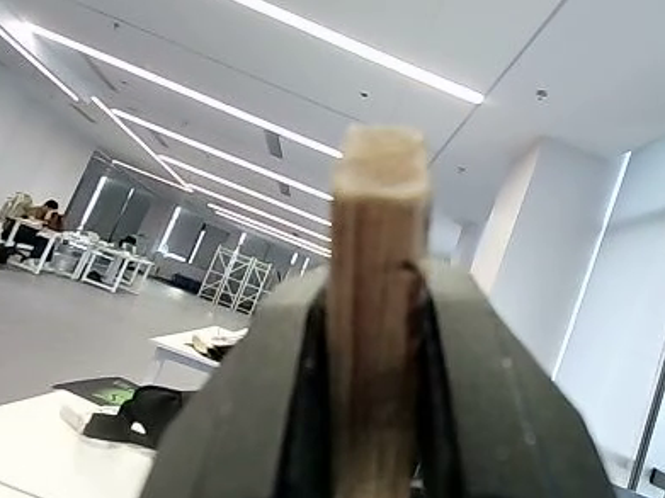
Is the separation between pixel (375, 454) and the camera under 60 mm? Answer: No
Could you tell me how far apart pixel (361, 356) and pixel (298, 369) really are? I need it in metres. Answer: About 0.013 m
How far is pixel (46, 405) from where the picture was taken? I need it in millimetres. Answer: About 841 mm
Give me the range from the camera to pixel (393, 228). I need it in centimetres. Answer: About 7.3 cm
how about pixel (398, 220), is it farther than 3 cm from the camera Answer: Yes
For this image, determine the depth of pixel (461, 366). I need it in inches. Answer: About 2.5 in
